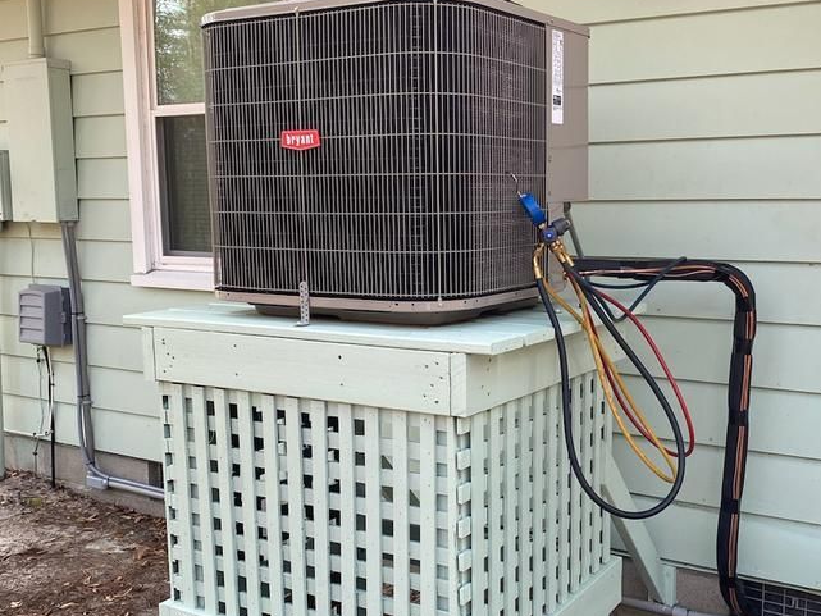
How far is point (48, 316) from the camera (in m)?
4.430
